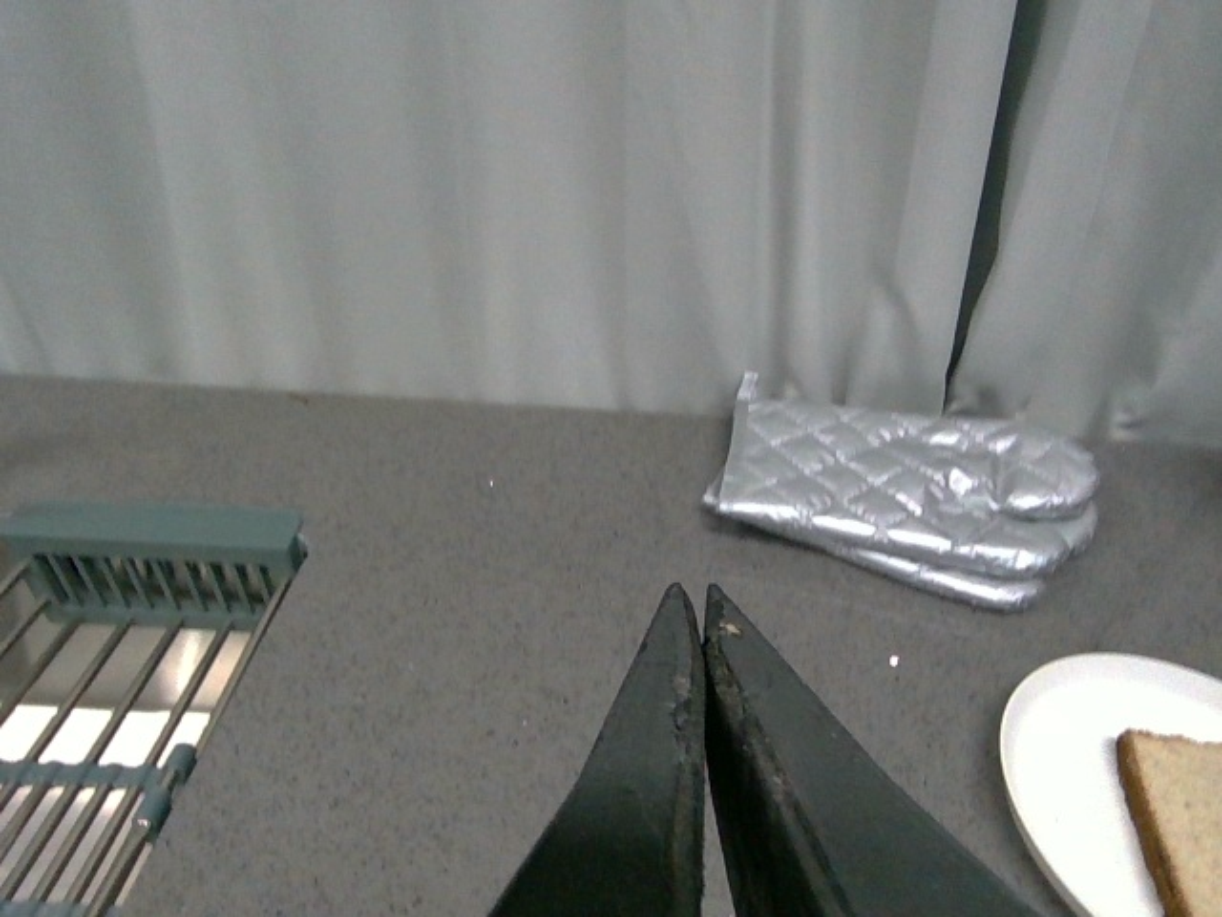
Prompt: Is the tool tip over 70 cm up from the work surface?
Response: No

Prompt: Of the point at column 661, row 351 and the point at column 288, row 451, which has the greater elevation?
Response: The point at column 661, row 351 is higher.

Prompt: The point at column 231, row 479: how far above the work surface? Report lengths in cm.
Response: Its height is 0.0 cm.

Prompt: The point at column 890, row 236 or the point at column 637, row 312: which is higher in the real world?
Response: It's the point at column 890, row 236.

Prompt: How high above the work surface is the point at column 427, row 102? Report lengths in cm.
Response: Its height is 23.5 cm.

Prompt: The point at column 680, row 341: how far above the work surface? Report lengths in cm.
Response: It's 6.9 cm up.

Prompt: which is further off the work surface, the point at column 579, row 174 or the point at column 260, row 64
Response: The point at column 260, row 64 is higher.

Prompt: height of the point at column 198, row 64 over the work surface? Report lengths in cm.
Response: Its height is 25.2 cm.

